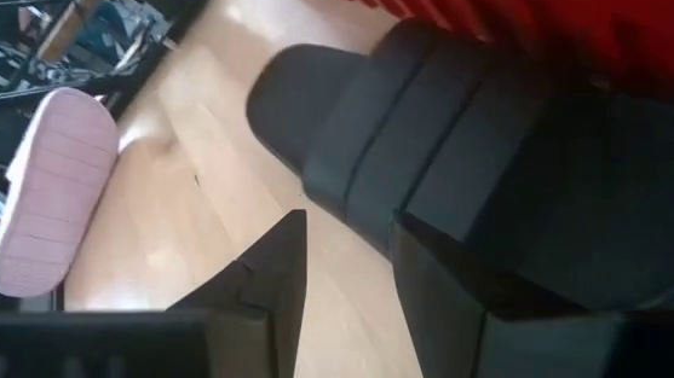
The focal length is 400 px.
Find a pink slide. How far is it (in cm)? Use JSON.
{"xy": [61, 167], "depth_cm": 47.3}
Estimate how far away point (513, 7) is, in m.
0.160
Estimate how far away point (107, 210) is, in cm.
47.9
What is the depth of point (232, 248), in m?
0.294
